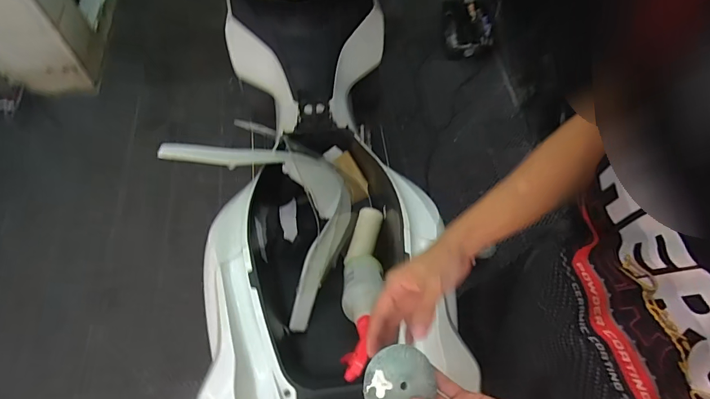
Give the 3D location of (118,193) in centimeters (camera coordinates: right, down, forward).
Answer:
(-89.4, -2.4, 154.5)

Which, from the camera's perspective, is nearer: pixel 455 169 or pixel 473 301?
pixel 473 301

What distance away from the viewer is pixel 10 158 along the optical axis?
5.195ft

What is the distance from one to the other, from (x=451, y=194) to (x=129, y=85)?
151.3cm

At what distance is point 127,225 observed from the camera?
1564 millimetres

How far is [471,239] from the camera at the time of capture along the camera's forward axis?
48.7 cm

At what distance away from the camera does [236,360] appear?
0.63 metres

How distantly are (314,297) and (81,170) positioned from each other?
1246 mm

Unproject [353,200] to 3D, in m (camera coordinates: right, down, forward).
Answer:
(-0.005, 0.002, 1.120)

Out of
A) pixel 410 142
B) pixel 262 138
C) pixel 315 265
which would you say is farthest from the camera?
pixel 410 142

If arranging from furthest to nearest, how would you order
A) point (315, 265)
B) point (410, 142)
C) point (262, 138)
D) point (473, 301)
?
point (410, 142), point (262, 138), point (315, 265), point (473, 301)

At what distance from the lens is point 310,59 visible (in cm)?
126.5

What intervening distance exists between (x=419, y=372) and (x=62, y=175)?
164.5 centimetres

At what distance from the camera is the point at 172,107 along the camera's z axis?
190.9cm

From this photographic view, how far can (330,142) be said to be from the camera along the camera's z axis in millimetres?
1123

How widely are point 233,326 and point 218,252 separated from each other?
142 mm

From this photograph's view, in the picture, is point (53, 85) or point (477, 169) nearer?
point (477, 169)

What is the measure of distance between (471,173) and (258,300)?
4.166ft

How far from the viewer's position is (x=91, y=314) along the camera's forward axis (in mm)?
1532

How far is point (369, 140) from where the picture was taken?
4.766 ft

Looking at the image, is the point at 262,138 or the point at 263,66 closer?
the point at 262,138

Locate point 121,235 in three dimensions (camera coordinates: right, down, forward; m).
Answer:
(-0.893, 0.137, 1.567)

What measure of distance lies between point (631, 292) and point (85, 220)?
1743 millimetres
